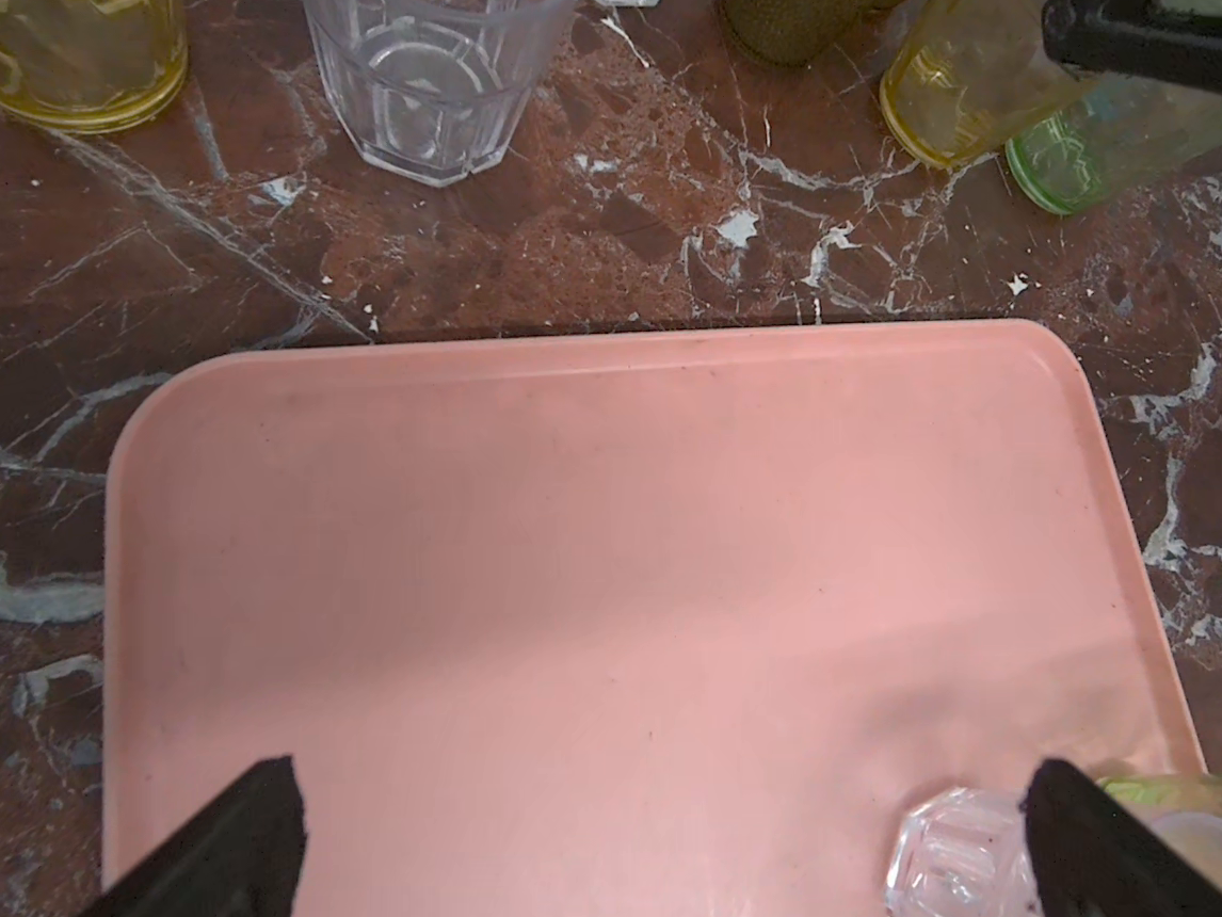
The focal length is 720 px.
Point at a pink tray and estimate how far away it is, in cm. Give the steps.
Position in the image: (627, 606)
Opposite edges: (105, 705), (1176, 674)
Span in the image = √((1176 - 105)² + (705 - 674)²) = 1071 px
Physical span ≈ 38.9 cm
Depth = focal length · physical span / span in the image = 720 · 38.9 / 1071 = 26.2 cm
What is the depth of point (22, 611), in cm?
18.8
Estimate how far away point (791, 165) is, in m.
0.330
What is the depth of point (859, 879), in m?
0.249
